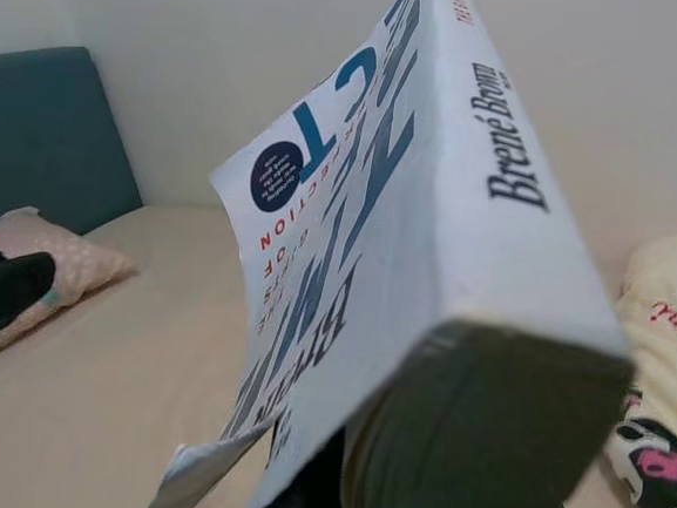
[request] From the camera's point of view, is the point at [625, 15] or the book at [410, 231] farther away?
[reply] the point at [625, 15]
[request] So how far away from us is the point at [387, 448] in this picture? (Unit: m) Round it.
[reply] about 0.07 m
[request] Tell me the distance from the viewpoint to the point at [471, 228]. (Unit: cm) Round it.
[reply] about 7 cm
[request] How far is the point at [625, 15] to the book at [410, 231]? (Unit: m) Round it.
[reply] about 0.71 m
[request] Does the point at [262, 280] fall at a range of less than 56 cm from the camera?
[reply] yes
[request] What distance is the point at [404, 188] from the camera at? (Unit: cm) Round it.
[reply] about 9 cm
